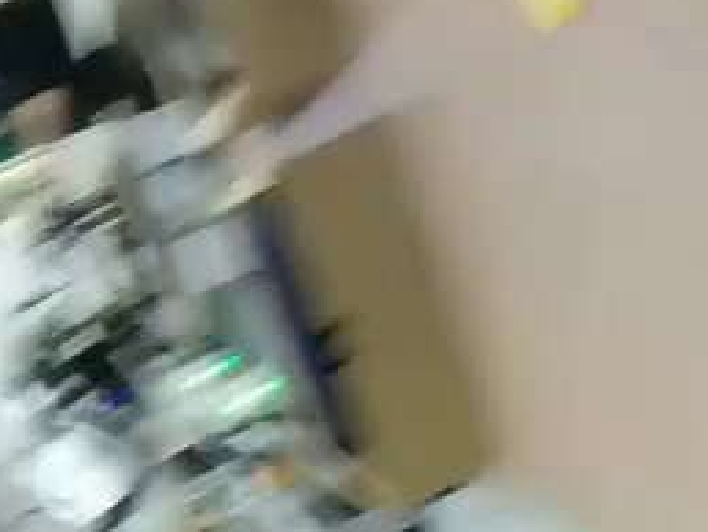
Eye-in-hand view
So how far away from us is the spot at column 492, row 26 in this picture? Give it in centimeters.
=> 45.6 cm.
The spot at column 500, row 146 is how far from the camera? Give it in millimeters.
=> 498 mm.
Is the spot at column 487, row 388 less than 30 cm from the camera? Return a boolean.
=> False
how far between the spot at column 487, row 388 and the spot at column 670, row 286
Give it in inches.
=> 9.9 in.
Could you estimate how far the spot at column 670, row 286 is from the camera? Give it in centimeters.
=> 39.5 cm.
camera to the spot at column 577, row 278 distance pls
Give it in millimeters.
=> 469 mm.
